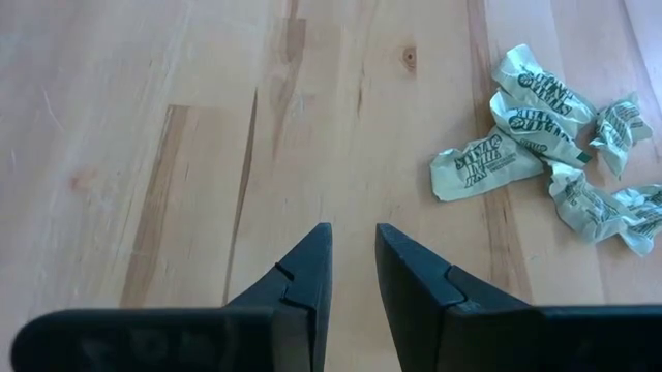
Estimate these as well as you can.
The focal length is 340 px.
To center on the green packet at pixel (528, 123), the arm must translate right.
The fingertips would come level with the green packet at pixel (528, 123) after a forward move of 7.6 cm.
